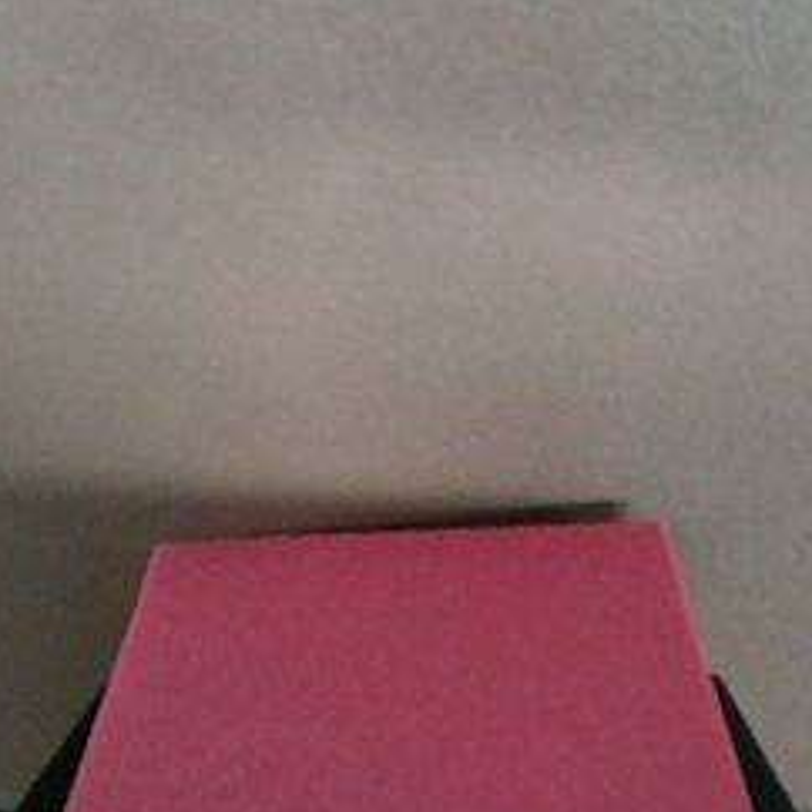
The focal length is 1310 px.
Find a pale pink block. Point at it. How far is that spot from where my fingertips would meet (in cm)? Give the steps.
Where the fingertips would meet: at (425, 764), depth ≈ 16.4 cm
Pale pink block: at (411, 810), depth ≈ 11.1 cm
Ahead = object depth - fingertip depth = 11.1 - 16.4 = -5.3 cm
Right of the fingertips ≈ 0.2 cm
Down from the fingertips ≈ -1.6 cm
Distance = √(ahead² + right² + down²) = √((-5.3)² + 0.2² + (-1.6)²) = 5.5 cm
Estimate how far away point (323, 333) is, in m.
0.144
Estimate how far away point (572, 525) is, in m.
0.157
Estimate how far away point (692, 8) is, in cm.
13.7
